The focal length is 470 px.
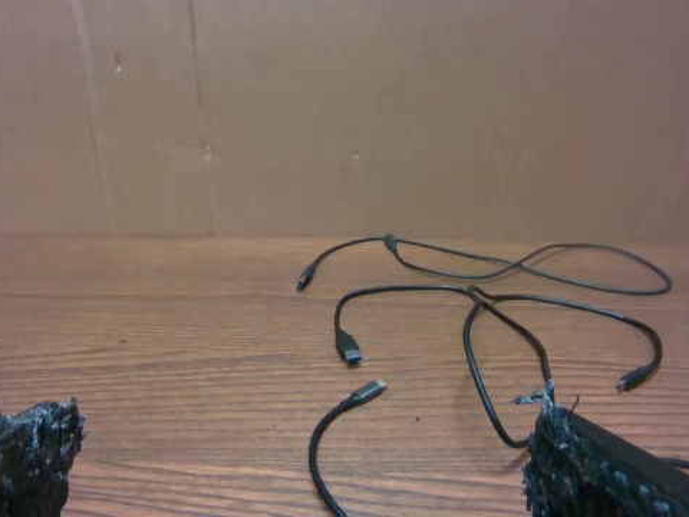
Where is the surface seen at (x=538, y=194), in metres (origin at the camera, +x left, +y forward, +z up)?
(-0.247, 0.614, 0.082)

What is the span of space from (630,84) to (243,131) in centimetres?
45.9

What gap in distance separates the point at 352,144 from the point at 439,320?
9.98 inches

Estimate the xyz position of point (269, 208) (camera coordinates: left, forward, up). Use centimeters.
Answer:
(10.2, 62.3, 6.7)

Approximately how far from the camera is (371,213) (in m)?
0.63

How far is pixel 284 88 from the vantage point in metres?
0.56

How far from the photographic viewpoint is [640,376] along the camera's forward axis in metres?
0.39

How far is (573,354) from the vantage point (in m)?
0.42

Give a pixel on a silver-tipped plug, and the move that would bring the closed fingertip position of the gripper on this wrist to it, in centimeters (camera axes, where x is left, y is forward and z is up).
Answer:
(366, 391), offset (-2.4, 26.6, -6.7)

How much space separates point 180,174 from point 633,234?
603 millimetres

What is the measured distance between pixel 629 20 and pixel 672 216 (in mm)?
252

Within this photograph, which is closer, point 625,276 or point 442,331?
point 442,331

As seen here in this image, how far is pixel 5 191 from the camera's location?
611mm

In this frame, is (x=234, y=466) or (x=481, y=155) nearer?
(x=234, y=466)

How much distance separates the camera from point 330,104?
56.6 centimetres

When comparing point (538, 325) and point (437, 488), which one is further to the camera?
point (538, 325)

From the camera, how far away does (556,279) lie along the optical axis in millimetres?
540

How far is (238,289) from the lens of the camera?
1.664ft
